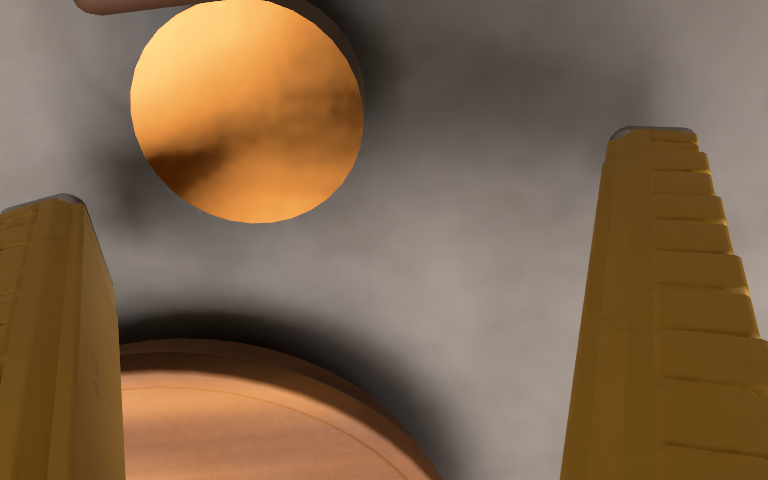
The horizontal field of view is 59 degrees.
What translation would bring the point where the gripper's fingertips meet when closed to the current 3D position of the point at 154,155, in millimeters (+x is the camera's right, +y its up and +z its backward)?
(-46, 13, 4)

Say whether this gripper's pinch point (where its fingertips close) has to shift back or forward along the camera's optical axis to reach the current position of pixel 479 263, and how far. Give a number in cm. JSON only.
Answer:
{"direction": "forward", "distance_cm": 3.3}

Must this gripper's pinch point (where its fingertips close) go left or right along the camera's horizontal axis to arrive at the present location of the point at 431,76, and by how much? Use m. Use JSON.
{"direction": "right", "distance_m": 0.021}

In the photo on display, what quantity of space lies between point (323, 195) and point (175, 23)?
0.168 feet

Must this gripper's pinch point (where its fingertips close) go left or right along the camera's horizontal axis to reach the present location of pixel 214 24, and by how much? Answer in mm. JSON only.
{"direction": "left", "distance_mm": 29}

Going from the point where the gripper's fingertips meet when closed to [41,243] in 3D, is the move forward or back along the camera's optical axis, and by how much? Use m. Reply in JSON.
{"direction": "back", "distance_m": 0.032}

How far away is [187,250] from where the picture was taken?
0.20 meters

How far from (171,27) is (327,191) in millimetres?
51

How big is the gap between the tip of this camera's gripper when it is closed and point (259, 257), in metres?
0.04

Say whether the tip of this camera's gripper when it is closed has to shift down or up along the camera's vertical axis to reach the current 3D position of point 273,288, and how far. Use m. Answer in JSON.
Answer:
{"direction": "down", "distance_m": 0.021}

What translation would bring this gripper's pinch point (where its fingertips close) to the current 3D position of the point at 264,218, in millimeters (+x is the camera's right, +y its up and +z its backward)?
(-22, -1, -4)

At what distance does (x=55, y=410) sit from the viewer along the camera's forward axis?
92 millimetres

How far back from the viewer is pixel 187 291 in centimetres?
20.4

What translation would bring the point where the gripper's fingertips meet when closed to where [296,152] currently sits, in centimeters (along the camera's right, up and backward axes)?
(-1.3, 1.4, 0.4)

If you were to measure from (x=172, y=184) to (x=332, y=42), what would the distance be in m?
0.05

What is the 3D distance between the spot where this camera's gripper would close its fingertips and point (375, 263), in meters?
0.04

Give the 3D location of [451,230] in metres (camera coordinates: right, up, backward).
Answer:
(0.019, 0.003, -0.196)

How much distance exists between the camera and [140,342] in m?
0.20

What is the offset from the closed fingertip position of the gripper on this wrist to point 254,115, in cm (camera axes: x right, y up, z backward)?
(-2.2, 2.2, 0.8)

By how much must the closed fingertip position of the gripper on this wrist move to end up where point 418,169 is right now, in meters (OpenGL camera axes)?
(0.018, 0.013, -0.020)
